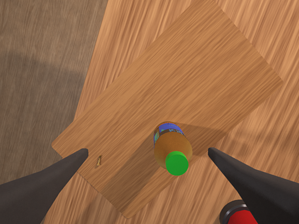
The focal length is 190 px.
In this image, the bolt @ 99,161 is behind the bottle @ 172,148 by roughly 14 cm.
Comparing the surface at 218,62 with the surface at 52,100, the nearer to the camera is the surface at 218,62.
The depth of the surface at 13,38 is 105 cm.
The surface at 24,113 is at a depth of 111 cm.
By my estimate, the surface at 200,66 is 39 cm from the camera.
From the viewpoint of this photo, the surface at 265,33 is 38 cm away.
